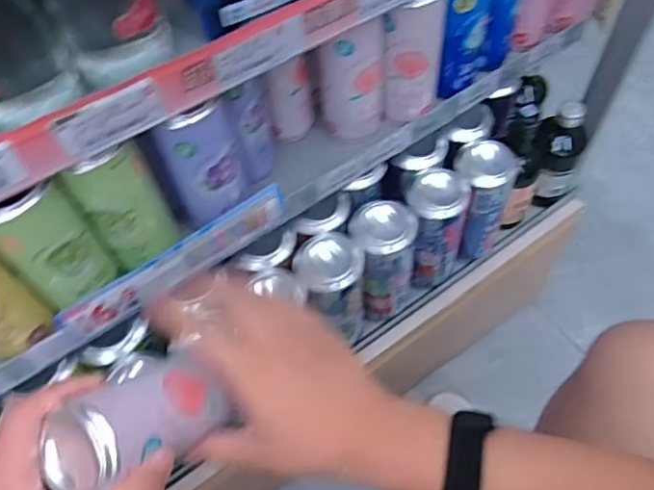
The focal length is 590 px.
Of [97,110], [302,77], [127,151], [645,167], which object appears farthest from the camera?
[645,167]

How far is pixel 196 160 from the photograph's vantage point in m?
0.455

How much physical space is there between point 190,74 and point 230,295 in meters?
0.142

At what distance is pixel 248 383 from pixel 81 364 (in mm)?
248

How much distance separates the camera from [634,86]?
1309mm

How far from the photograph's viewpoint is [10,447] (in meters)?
0.326

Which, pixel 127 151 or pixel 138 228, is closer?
pixel 127 151

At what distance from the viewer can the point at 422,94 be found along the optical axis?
1.910 ft

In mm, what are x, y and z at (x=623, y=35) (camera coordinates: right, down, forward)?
(342, -243, 656)

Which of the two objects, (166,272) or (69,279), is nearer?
(69,279)

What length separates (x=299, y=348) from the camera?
1.195ft

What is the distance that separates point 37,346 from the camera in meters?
0.489

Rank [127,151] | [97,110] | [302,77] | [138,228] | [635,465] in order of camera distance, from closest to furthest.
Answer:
[635,465]
[97,110]
[127,151]
[138,228]
[302,77]

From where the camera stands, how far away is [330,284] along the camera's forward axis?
0.572 m

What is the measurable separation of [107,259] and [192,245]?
6.5 cm

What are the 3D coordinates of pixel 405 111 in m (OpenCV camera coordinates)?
(0.079, -0.135, 0.593)

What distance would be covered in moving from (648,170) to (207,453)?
47.36 inches

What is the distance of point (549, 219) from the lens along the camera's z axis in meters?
0.805

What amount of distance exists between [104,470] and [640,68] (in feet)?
4.760

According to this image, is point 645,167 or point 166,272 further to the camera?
point 645,167

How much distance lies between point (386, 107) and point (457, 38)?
0.093 m

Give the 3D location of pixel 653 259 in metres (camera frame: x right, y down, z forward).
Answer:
(0.652, 0.029, 1.123)

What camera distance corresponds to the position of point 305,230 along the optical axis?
1.973ft
